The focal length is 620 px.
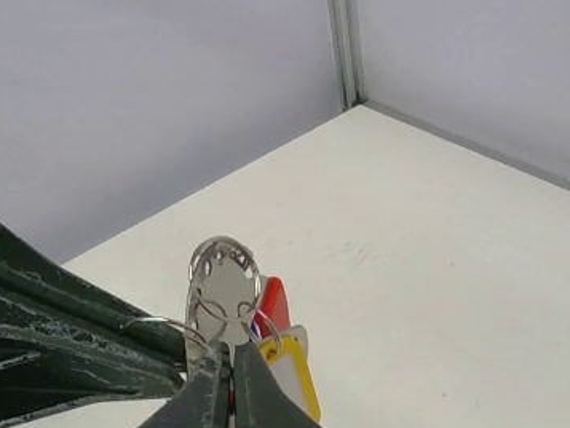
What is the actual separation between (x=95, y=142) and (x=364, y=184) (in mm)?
353

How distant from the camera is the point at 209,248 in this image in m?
0.17

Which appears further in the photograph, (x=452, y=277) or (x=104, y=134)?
(x=104, y=134)

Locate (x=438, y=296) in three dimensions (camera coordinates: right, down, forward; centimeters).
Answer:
(15.3, 8.3, 62.8)

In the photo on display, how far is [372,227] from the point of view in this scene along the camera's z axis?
2.409 ft

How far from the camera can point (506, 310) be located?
1.961 feet

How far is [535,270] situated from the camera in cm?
63.5

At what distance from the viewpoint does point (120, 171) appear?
0.85 meters

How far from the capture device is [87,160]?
815 mm

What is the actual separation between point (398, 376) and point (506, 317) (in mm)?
122

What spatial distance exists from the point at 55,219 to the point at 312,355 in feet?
1.39

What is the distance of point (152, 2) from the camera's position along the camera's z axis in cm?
78.6

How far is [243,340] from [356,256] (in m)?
0.54

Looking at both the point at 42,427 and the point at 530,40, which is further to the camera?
the point at 530,40

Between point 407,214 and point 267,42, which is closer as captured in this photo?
point 407,214

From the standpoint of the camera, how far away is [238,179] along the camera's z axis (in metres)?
0.87

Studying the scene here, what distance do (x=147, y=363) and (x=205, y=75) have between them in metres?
0.76

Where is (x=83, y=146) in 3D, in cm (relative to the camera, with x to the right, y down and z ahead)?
(-26.2, -8.8, 80.4)

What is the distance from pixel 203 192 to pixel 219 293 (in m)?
0.70

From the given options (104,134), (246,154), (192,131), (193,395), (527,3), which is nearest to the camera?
(193,395)

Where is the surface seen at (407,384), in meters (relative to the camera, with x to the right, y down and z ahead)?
(0.109, 0.151, 0.548)

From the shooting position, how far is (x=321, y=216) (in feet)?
2.52

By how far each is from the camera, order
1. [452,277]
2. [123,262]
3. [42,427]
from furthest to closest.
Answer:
[123,262]
[452,277]
[42,427]
